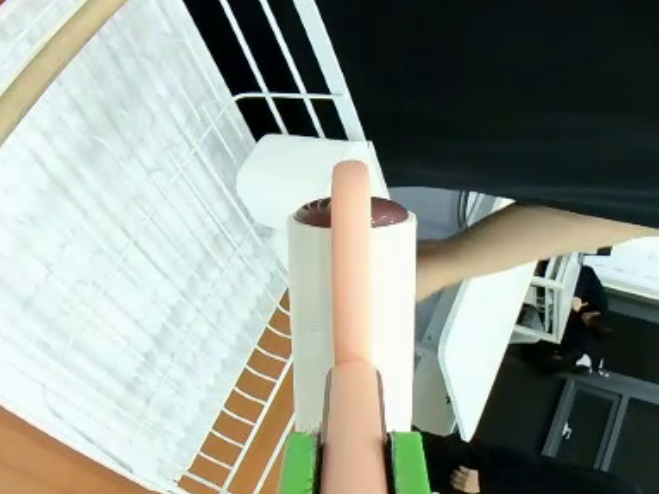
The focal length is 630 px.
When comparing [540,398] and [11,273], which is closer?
[11,273]

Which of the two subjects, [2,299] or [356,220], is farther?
[2,299]

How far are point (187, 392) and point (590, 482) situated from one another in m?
1.864

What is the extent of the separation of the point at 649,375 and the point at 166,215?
5.099 m

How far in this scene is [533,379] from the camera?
5.007 metres

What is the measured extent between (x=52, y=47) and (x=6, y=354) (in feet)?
0.804

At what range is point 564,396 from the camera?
4833 millimetres

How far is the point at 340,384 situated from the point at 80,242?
346mm

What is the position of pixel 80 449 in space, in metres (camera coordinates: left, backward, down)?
(0.202, -0.456, 0.159)

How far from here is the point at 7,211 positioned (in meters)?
0.381

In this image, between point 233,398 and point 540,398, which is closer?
point 233,398

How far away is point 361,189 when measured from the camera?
17.0 centimetres

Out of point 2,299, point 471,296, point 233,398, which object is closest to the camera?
point 2,299

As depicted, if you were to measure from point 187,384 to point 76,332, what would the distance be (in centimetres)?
15.9

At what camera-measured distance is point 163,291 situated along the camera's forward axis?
1.738 ft

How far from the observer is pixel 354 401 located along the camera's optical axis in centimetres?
14.7

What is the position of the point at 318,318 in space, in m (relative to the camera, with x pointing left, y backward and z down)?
(0.003, -0.187, 0.021)

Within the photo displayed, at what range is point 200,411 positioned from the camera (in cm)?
60.5

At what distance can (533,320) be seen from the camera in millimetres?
4643

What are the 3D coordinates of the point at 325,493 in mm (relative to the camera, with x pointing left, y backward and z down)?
(1, -121, 50)

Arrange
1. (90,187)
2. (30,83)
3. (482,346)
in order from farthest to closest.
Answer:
(482,346) > (90,187) > (30,83)

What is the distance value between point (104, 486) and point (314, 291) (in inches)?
16.49

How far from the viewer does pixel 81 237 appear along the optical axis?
0.441 meters
